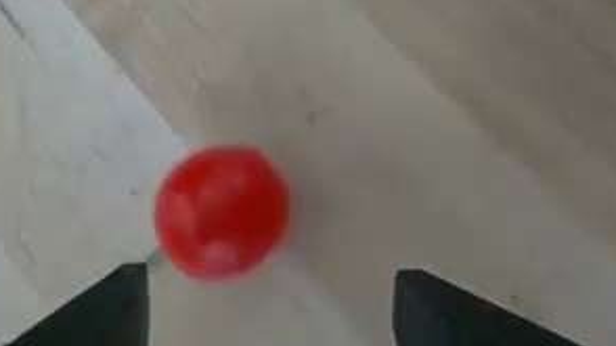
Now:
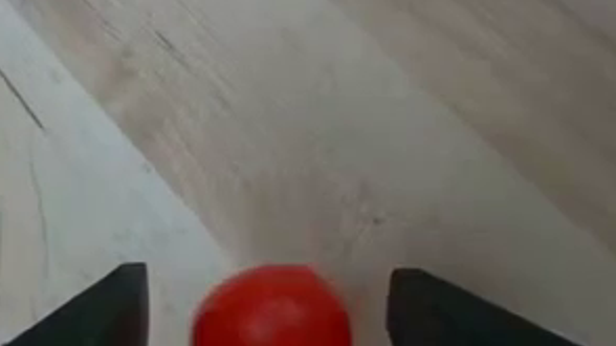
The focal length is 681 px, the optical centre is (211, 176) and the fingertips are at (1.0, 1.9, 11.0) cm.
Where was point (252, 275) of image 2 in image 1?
[207, 156]
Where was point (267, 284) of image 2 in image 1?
[220, 158]
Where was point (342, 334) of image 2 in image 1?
[281, 202]
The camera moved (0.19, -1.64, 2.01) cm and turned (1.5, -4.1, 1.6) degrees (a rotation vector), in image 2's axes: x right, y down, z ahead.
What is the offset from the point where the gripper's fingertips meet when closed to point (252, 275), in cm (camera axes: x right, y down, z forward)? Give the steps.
Same point in image 1: (207, 156)
Lens distortion: small
With the camera's turn undone = (207, 156) rotated by (-1.5, 4.1, -1.6) degrees = (255, 173)
Shift in y = 173 - 275 = -102 px
Pixels from centre = 173 - 176 = -3 px
Depth = (focal length · move down - pixels from centre · move ahead) / shift = (681 · (-1.64) - (-3) · 2.01) / (-102) = (-1116.84 - (-6.03)) / (-102) = -1110.81 / (-102) = 10.9 cm
Right of the camera = (x - centre x) · depth / focal length = (252 - 211) · 10.9 / 681 = 0.7 cm
Down from the camera = (y - centre y) · depth / focal length = (275 - 176) · 10.9 / 681 = 1.6 cm
Offset = (right, down, depth) - fingertips = (0.7, 1.6, 10.9) - (1.0, 1.9, 11.0) = (-0.3, -0.3, -0.1) cm
Between the fingers? yes
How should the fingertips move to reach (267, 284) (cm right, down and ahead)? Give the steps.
Same point in image 1: (220, 158)
Lens distortion: small
With the camera's turn undone = (220, 158) rotated by (-1.5, 4.1, -1.6) degrees = (269, 175)
Shift in y = 175 - 284 = -109 px
Pixels from centre = 175 - 176 = -1 px
Depth = (focal length · move down - pixels from centre · move ahead) / shift = (681 · (-1.64) - (-1) · 2.01) / (-109) = (-1116.84 - (-2.01)) / (-109) = -1114.83 / (-109) = 10.2 cm
Right of the camera = (x - centre x) · depth / focal length = (267 - 211) · 10.2 / 681 = 0.8 cm
Down from the camera = (y - centre y) · depth / focal length = (284 - 176) · 10.2 / 681 = 1.6 cm
Offset = (right, down, depth) - fingertips = (0.8, 1.6, 10.2) - (1.0, 1.9, 11.0) = (-0.2, -0.3, -0.8) cm
Between the fingers? yes
